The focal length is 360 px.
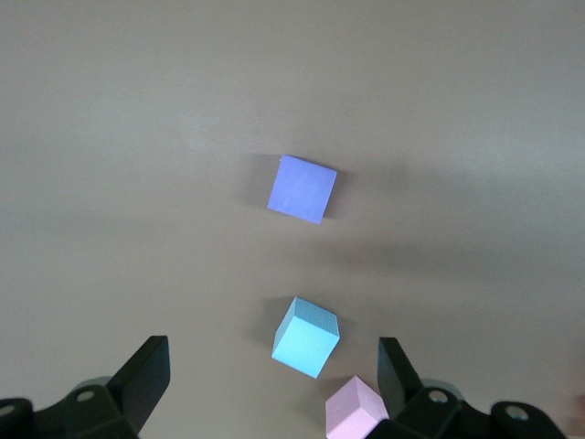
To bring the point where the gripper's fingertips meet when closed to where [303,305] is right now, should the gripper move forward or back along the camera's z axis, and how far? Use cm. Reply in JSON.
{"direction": "forward", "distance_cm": 28.6}

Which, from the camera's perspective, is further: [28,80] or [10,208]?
[10,208]

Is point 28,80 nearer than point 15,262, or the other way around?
point 28,80

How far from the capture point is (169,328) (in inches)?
18.83

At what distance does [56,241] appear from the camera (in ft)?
1.506

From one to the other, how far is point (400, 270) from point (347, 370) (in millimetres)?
158

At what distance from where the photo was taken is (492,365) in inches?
18.66

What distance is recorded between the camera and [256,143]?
0.428 m

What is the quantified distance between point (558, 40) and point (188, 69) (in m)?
0.423

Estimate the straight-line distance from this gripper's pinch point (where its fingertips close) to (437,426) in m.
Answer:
0.087

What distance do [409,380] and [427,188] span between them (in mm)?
352

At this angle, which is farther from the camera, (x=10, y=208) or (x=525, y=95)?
(x=10, y=208)

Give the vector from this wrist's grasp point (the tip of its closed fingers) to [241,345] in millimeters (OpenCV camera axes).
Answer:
(-62, 103, 316)

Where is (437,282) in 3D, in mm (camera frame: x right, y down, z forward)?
(183, 75, 454)

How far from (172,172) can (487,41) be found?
0.399m

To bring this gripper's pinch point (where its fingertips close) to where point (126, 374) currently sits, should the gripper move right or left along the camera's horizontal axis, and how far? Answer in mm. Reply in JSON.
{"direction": "left", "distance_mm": 46}

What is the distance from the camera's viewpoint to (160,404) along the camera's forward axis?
50.2 centimetres

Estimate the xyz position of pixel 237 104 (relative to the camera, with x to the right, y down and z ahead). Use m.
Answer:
(-0.069, -0.141, 0.420)

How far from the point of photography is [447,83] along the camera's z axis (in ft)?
1.339

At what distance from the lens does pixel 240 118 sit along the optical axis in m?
0.423

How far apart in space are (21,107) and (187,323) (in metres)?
0.337

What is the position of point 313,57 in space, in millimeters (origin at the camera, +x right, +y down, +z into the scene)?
(20, -192, 407)

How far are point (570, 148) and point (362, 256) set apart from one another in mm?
278

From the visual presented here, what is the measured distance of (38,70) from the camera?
41.9 centimetres

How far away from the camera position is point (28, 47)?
414 mm
